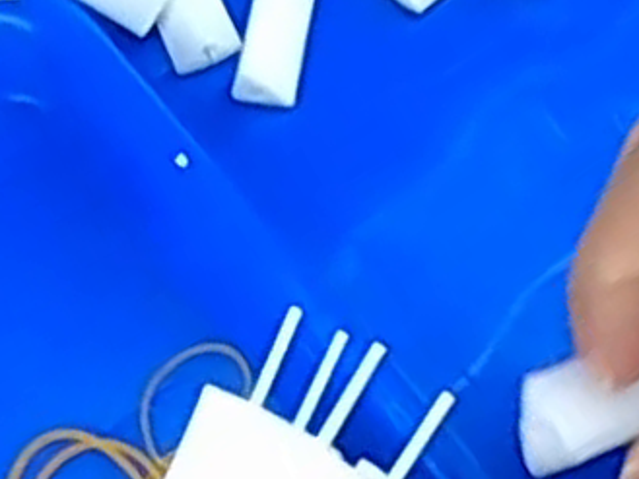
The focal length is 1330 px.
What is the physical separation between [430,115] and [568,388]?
146mm

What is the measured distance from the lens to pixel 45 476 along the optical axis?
0.344m

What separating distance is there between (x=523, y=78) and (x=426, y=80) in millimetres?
30

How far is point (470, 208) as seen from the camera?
0.385 m

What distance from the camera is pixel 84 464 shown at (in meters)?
0.348

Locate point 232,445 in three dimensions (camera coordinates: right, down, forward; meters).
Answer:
(-0.016, 0.038, 0.252)

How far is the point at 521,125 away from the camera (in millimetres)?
396

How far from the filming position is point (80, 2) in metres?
0.372

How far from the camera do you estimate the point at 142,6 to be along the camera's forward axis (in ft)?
1.248

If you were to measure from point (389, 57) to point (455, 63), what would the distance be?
2.0cm

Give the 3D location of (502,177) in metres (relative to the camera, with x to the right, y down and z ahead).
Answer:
(0.054, -0.018, 0.392)

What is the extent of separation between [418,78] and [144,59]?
81mm

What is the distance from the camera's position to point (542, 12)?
0.403 metres

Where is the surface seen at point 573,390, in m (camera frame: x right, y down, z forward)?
(0.049, 0.029, 0.263)

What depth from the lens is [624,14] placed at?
0.403m

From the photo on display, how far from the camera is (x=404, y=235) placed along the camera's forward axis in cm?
37.7

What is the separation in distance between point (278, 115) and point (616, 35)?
108 mm
